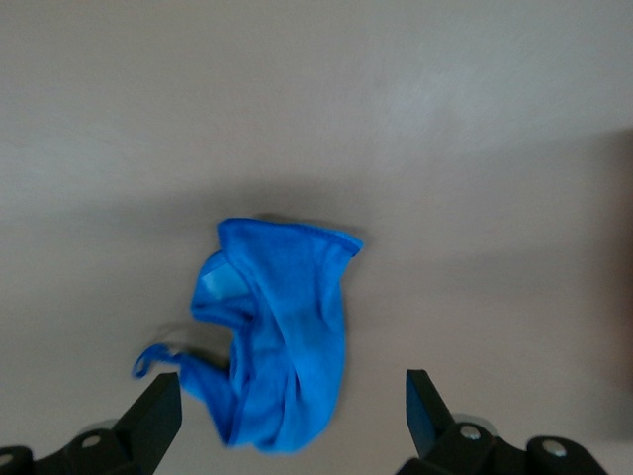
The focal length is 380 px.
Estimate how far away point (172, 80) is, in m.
0.259
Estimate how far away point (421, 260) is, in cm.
27.9
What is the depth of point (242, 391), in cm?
27.4
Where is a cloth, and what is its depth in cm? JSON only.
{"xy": [271, 284], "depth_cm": 25.6}
